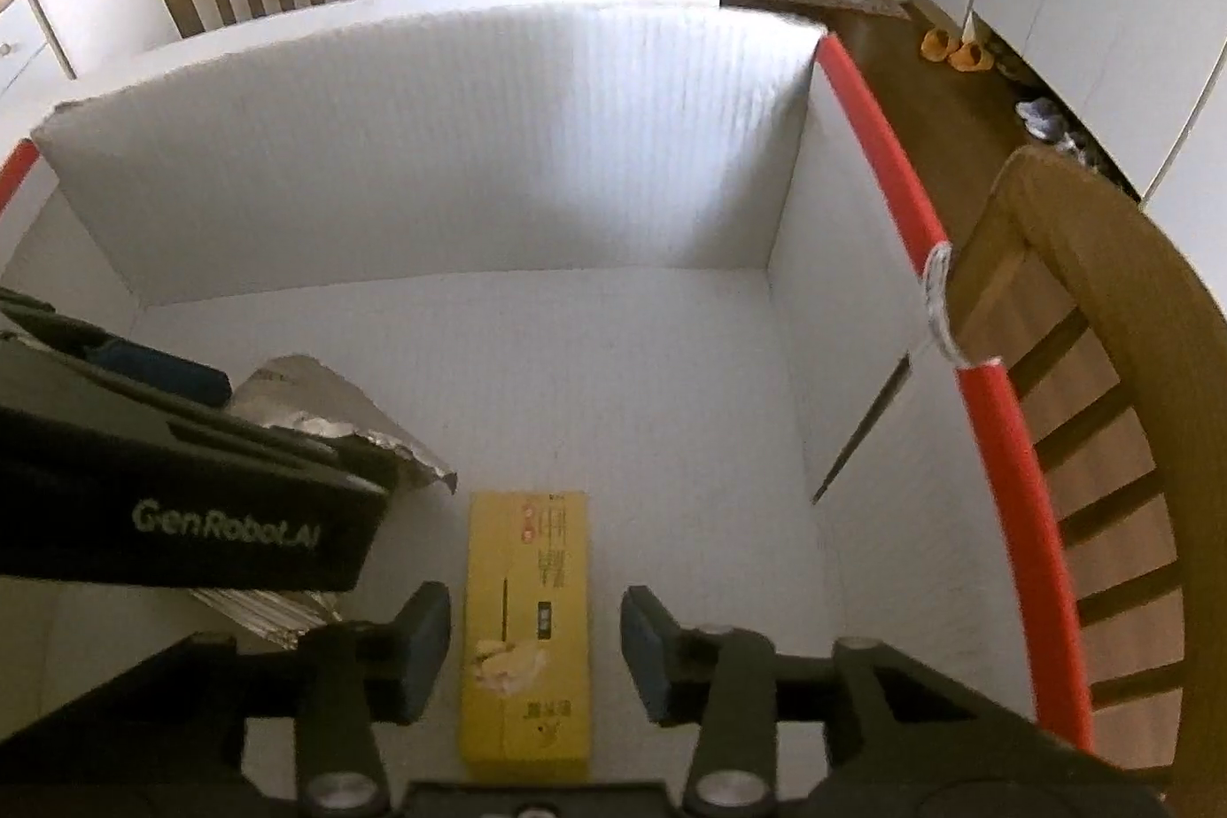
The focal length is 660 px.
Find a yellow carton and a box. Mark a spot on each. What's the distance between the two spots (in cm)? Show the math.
Yellow carton: at (525, 711), depth ~ 14.5 cm
Box: at (619, 255), depth ~ 24.3 cm
Gap across the image ~ 13.8 cm
Depth gap = 24.3 - 14.5 = 9.8 cm
Distance = sqrt(gap across the image**2 + depth gap**2) = sqrt(13.8**2 + 9.8**2) = 16.9 cm
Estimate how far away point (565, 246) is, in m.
0.239
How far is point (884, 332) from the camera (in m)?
0.140
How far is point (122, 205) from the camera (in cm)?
20.6
